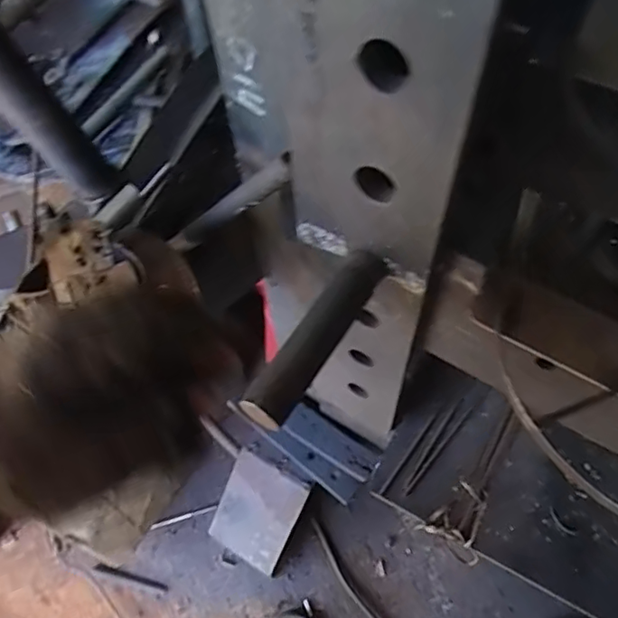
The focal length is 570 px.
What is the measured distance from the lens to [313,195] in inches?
17.78

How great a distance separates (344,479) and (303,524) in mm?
214

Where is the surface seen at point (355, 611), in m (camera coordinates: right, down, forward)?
(0.096, 0.621, 1.179)

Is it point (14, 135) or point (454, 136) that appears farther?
point (14, 135)

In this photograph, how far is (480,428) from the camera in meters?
0.94

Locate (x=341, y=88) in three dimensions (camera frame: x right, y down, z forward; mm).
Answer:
(20, -135, 350)

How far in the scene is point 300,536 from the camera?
48.03 inches

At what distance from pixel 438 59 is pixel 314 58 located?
0.282 ft

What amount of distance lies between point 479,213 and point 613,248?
2.933ft

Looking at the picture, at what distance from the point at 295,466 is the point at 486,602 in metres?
0.50

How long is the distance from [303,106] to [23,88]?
0.33 meters

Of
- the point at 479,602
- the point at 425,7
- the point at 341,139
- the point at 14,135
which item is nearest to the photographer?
the point at 425,7

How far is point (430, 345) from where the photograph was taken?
55.9 centimetres

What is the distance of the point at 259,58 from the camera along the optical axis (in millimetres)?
498

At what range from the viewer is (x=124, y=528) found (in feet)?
3.53

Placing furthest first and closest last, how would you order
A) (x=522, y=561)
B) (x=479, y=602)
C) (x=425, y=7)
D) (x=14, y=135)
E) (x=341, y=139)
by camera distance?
(x=479, y=602), (x=522, y=561), (x=14, y=135), (x=341, y=139), (x=425, y=7)

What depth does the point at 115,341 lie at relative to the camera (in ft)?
0.78

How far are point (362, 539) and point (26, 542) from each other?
734mm

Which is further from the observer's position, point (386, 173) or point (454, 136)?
point (386, 173)

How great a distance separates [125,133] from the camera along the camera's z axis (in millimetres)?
780

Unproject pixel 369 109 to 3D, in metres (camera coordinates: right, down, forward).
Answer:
(0.037, -0.121, 0.350)

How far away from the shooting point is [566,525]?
86.8 cm

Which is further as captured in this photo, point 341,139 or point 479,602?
point 479,602
